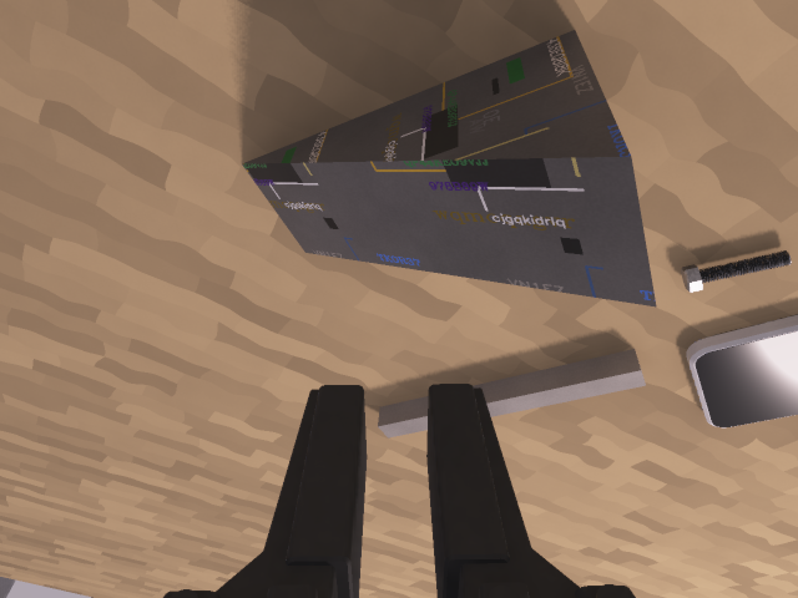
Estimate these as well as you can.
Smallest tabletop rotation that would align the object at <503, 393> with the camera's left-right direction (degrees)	27
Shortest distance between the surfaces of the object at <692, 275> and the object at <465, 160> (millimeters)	62
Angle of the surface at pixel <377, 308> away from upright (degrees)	90
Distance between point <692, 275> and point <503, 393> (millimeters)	103
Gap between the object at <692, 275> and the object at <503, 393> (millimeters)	44
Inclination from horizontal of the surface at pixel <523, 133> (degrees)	90
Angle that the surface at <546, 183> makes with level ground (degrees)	31
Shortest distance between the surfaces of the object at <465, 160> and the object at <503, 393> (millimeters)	106
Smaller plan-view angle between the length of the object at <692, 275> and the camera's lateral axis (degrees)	23
